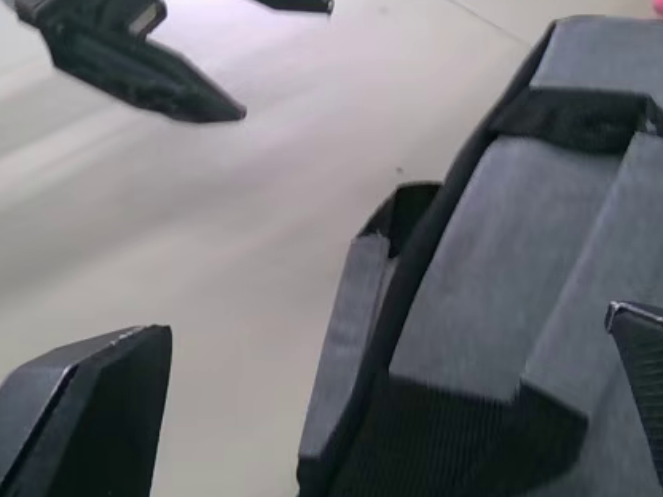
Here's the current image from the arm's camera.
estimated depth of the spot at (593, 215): 21.2 cm.
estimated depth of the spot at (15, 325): 28.4 cm.
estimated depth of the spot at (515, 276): 20.2 cm.
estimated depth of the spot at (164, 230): 30.8 cm.
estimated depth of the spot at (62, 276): 30.0 cm.
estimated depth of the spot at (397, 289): 20.7 cm.
